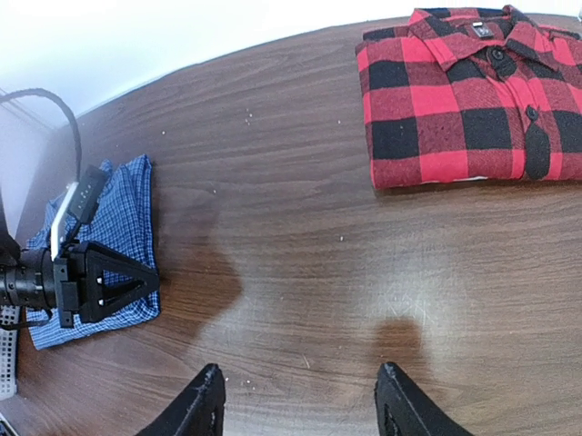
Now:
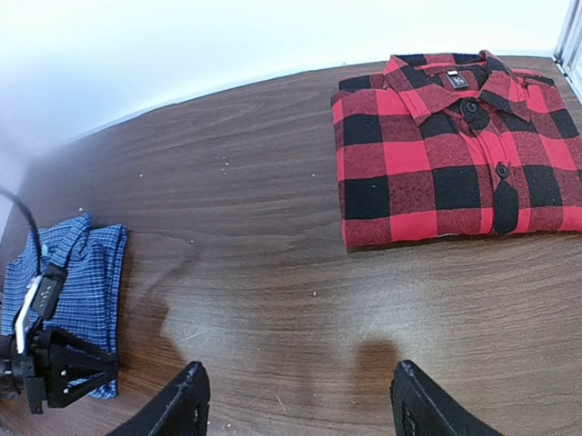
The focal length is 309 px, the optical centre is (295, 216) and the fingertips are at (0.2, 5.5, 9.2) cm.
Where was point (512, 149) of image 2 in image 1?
[540, 94]
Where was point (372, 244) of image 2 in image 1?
[401, 186]
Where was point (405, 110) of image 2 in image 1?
[430, 57]
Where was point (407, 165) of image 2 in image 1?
[435, 107]
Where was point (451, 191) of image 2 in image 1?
[481, 131]
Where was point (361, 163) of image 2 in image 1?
[388, 105]
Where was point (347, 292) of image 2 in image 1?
[376, 236]
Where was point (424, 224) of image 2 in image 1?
[454, 164]
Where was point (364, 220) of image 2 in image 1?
[392, 160]
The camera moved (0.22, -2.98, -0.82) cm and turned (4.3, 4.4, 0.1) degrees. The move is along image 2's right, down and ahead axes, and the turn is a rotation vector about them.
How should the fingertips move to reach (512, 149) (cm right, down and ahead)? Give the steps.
Match in image 1: (540, 94)
Lens distortion: too large to triangulate
Depth ≈ 21.9 cm
Right of the camera ≈ 18.9 cm
Down from the camera ≈ -5.8 cm
Offset = (right, down, depth) − fingertips = (18.9, -5.8, 21.9) − (0.2, 5.5, 9.2) = (18.7, -11.3, 12.7) cm
Between the fingers? no
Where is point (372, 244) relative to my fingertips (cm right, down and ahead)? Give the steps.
Match in image 1: (401, 186)
Lens distortion: small
Corrected for the turn = (401, 186) rotated by (-4.3, -4.4, -0.1) degrees = (375, 210)
Disparity in y = 210 − 244 = -34 px
Pixels from centre = 210 − 216 = -6 px
Depth = (focal length × move down − pixels from centre × move ahead) ÷ disparity = (309 × (-2.98) − (-6) × (-0.82)) ÷ (-34) = (-920.82 − 4.92) ÷ (-34) = -925.74 ÷ (-34) = 27.2 cm
Right of the camera ≈ 6.9 cm
Down from the camera ≈ 2.6 cm
Offset = (right, down, depth) − fingertips = (6.9, 2.6, 27.2) − (0.2, 5.5, 9.2) = (6.7, -2.9, 18.0) cm
Between the fingers? no
